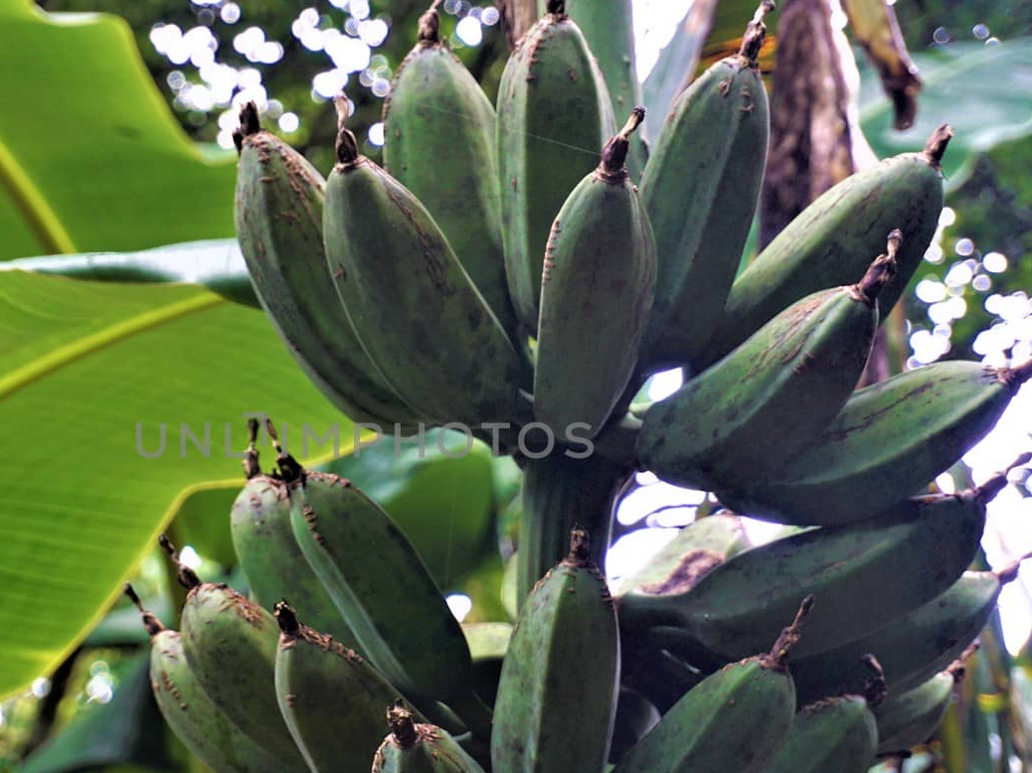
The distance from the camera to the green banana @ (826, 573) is 23 inches.
